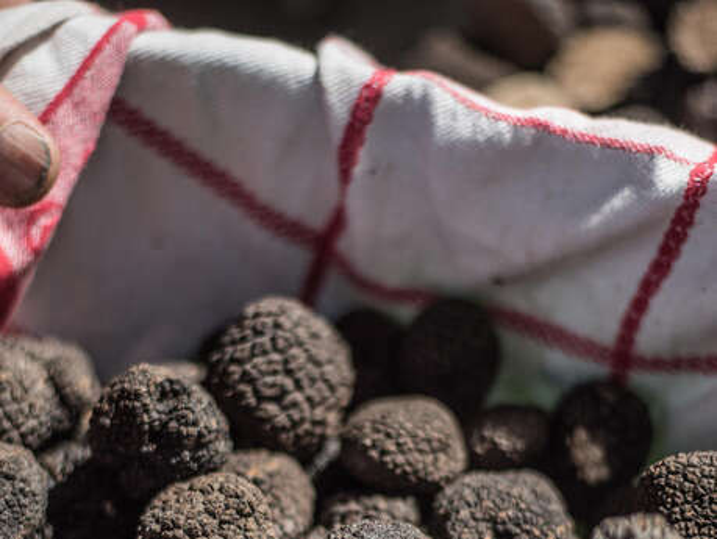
open gripper how much for the small truffle at (x=281, y=377)? No need to be exact. Answer: 34 mm
